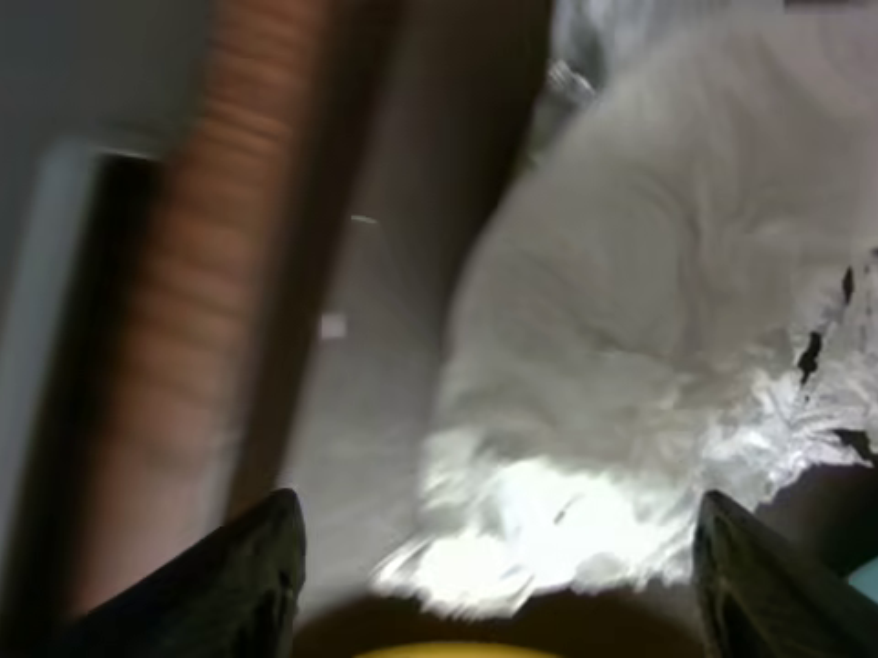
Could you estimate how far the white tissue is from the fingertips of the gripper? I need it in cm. 11.6 cm
